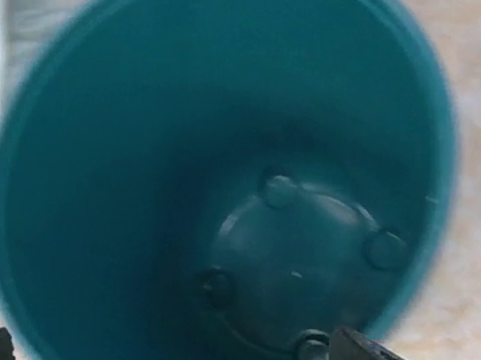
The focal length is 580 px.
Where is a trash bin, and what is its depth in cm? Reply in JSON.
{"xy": [59, 200], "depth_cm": 37.3}
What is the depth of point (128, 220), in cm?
44.7
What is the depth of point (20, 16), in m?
0.477
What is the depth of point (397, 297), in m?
0.234
